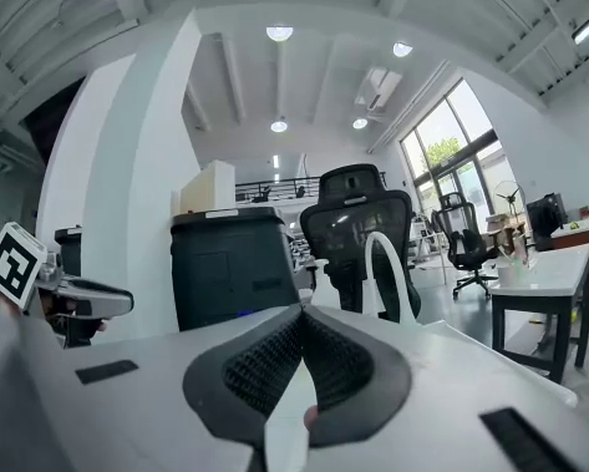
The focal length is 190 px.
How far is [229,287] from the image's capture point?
0.76 meters

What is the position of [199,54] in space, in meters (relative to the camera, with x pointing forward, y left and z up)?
(3.252, 2.528, 4.568)

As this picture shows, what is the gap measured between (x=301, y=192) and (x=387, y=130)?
12.726 ft

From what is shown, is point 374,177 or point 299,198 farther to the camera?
point 299,198

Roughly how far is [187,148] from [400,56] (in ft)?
18.33

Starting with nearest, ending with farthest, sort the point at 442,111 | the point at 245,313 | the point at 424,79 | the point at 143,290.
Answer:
the point at 143,290
the point at 245,313
the point at 424,79
the point at 442,111

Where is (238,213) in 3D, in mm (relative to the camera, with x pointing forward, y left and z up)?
(743, 227, 88)

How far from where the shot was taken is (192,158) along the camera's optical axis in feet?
10.09

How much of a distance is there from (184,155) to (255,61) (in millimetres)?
3560

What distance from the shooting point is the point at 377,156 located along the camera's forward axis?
6.58 meters

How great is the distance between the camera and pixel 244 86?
4517 mm

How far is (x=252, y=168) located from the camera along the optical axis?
6.25 m

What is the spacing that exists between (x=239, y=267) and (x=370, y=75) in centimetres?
614.3

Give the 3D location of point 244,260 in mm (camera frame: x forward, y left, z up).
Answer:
(785, 208, -107)

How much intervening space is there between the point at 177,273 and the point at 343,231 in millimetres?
762

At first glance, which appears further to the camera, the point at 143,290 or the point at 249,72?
the point at 249,72

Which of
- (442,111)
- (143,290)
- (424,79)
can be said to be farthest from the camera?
(442,111)

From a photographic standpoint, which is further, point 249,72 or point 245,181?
point 245,181

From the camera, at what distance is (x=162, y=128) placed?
0.61 meters

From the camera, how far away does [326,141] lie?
6.37 meters

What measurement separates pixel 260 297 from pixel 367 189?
2.162 ft

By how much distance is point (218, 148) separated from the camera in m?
5.88

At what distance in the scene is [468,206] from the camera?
157.2 cm
